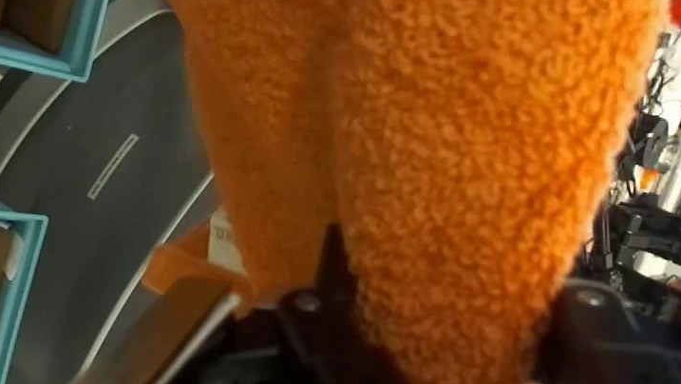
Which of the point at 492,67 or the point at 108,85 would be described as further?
the point at 108,85

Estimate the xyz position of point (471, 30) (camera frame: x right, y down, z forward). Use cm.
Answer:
(2.1, -2.6, 11.5)

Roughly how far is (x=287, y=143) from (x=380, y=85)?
0.030 metres

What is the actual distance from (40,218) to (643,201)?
1.384 meters

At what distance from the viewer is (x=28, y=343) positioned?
0.580m

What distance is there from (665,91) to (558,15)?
132.6 centimetres

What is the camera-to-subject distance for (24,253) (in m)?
0.447

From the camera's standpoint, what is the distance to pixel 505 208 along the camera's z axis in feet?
0.392

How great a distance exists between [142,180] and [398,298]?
0.499m

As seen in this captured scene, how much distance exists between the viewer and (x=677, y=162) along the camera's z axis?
63.86 inches

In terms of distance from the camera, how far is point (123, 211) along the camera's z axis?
0.577 meters

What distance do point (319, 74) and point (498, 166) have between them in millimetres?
38

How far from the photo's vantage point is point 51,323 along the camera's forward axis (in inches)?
22.77

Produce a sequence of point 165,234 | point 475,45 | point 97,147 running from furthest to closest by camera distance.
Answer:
point 97,147 > point 165,234 > point 475,45

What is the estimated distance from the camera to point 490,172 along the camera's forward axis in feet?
0.388

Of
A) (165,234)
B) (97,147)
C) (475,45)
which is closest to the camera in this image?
(475,45)

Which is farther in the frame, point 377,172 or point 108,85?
point 108,85

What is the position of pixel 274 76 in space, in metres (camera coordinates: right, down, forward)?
(-0.013, -0.023, 0.137)

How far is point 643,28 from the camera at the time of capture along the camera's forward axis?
0.118 meters

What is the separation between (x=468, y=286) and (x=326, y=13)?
55 mm

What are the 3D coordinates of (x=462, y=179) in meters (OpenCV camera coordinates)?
(0.020, -0.002, 0.119)

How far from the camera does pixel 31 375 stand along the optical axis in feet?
1.923

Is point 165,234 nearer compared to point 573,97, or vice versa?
point 573,97
